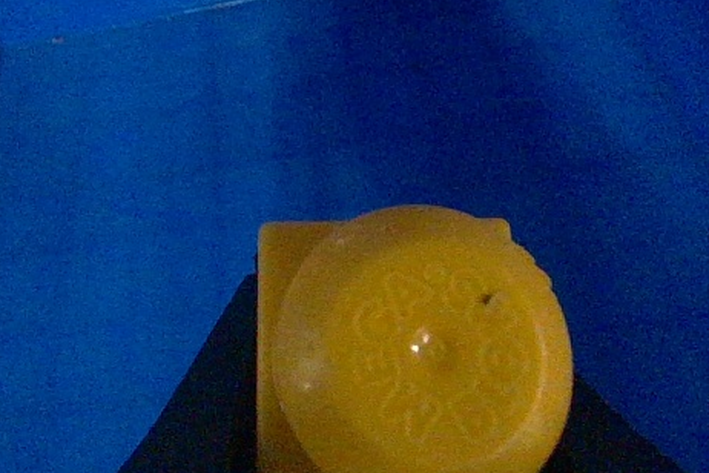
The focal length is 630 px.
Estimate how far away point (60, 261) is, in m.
0.265
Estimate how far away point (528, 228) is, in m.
0.245
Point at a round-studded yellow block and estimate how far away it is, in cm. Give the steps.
Pixel: (424, 358)
Edges: (273, 360), (571, 360)
Apparent span = 571 - 273 = 298 px
Real span ≈ 3.0 cm
Distance = focal length × real span / apparent span = 630 × 3.0 / 298 = 6.3 cm
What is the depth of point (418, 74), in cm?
28.6
